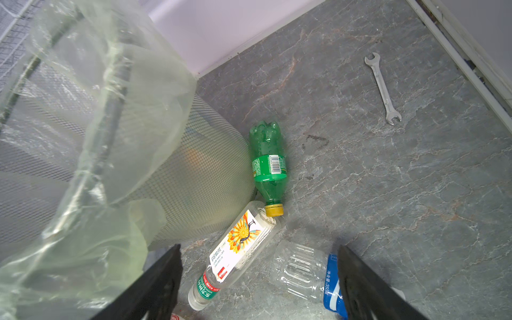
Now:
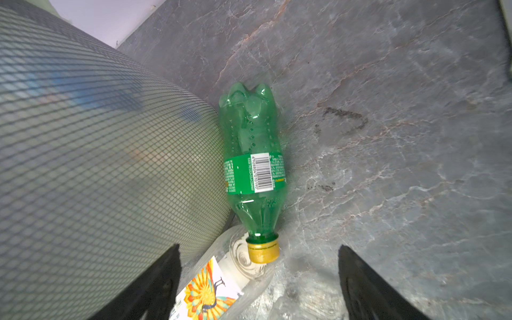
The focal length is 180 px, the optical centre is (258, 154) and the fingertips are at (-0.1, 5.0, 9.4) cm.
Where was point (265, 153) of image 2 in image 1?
[276, 155]
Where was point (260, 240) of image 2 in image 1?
[272, 203]
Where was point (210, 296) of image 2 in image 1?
[245, 232]
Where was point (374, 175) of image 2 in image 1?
[333, 168]
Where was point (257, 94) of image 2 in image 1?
[271, 126]
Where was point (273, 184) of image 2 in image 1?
[280, 170]
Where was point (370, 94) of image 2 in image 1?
[329, 128]
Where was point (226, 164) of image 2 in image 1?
[254, 161]
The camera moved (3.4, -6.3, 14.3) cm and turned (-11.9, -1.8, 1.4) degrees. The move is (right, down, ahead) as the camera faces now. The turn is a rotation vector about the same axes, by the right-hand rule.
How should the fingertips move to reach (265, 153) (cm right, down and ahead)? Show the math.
Same point in image 1: (276, 155)
Lens distortion: small
Without the rotation = (276, 155) rotated by (11.9, 1.8, -1.4) degrees = (282, 117)
Disparity in y = 117 - 153 = -36 px
Pixels from centre = 117 - 154 = -37 px
Depth = (focal length * move down - pixels from centre * move ahead) / disparity = (180 * (-6.3) - (-37) * 14.3) / (-36) = (-1134 - (-529.1)) / (-36) = -604.9 / (-36) = 16.8 cm
Right of the camera = (x - centre x) * depth / focal length = (265 - 258) * 16.8 / 180 = 0.7 cm
Down from the camera = (y - centre y) * depth / focal length = (153 - 154) * 16.8 / 180 = -0.1 cm
Offset = (right, down, depth) - fingertips = (0.7, -0.1, 16.8) - (-0.1, 5.0, 9.4) = (0.8, -5.1, 7.4) cm
Between the fingers? no
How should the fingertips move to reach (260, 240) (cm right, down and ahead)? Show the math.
Same point in image 1: (272, 203)
Lens distortion: small
Without the rotation = (272, 203) rotated by (11.9, 1.8, -1.4) degrees = (278, 164)
Disparity in y = 164 - 240 = -76 px
Pixels from centre = 164 - 154 = 10 px
Depth = (focal length * move down - pixels from centre * move ahead) / disparity = (180 * (-6.3) - 10 * 14.3) / (-76) = (-1134 - 143) / (-76) = -1277 / (-76) = 16.8 cm
Right of the camera: about 0.1 cm
Down from the camera: about 7.5 cm
Offset = (right, down, depth) - fingertips = (0.1, 7.5, 16.8) - (-0.1, 5.0, 9.4) = (0.2, 2.5, 7.4) cm
Between the fingers? no
